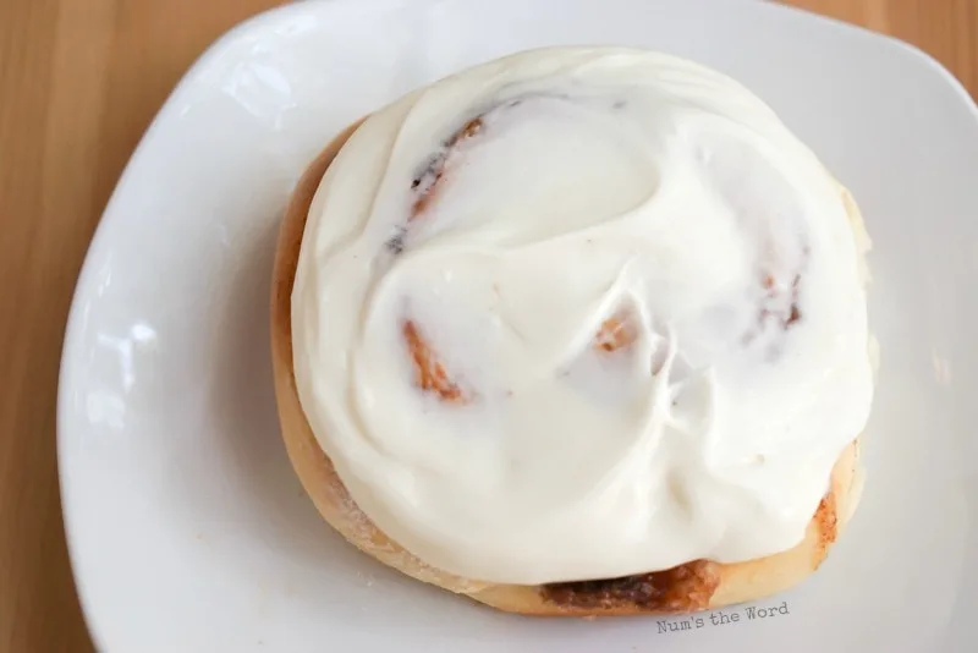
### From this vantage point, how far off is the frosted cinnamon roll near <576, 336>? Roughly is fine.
0.24 metres

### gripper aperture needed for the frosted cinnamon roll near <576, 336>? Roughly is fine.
0.10 metres

